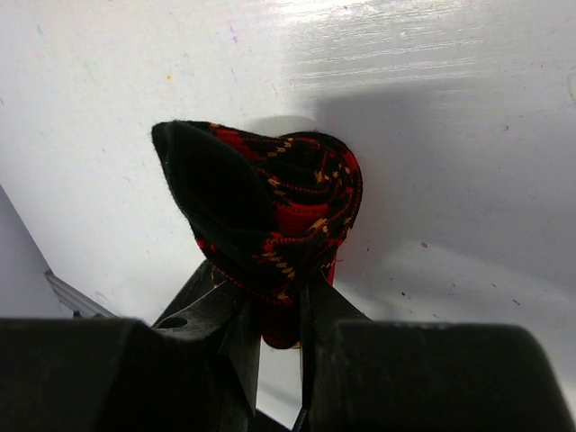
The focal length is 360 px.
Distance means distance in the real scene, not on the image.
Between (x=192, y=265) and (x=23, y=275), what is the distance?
0.555m

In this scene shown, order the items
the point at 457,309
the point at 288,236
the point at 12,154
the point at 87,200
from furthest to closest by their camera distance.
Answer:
1. the point at 12,154
2. the point at 87,200
3. the point at 457,309
4. the point at 288,236

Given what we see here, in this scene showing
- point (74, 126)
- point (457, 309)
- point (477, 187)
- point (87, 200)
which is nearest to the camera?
point (477, 187)

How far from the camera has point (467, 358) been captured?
0.031 m

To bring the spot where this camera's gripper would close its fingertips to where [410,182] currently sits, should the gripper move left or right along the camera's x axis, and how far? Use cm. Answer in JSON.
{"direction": "right", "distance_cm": 5.1}

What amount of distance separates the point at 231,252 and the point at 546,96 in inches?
3.93

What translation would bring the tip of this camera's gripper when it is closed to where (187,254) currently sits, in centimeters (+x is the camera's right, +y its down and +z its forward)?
(-8.1, 1.4, 13.4)

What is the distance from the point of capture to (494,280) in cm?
13.7

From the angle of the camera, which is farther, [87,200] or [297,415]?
[87,200]

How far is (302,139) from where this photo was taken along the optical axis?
0.127 m

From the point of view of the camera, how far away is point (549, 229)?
0.117 metres

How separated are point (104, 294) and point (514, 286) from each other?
1.693 feet

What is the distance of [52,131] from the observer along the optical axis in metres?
0.332

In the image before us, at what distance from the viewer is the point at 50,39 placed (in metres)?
0.253

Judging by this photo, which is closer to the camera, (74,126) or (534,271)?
(534,271)

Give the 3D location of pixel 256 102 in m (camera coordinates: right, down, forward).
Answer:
(-0.018, -0.053, 0.167)

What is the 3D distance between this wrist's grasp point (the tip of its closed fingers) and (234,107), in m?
0.081

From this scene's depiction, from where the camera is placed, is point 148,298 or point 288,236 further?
point 148,298

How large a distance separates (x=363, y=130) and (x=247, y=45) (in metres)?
0.065

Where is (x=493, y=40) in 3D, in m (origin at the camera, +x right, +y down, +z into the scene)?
(0.058, -0.051, 0.102)

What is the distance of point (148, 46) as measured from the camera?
0.194m

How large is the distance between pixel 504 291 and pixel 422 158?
61 mm

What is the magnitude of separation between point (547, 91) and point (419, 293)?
0.096 m

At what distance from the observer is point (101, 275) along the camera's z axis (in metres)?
0.462

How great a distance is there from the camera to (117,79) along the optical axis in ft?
0.744

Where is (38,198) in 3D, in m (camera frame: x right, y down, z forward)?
(-0.348, -0.021, 0.473)

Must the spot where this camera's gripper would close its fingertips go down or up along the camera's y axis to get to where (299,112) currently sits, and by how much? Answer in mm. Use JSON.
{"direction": "up", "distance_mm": 63}
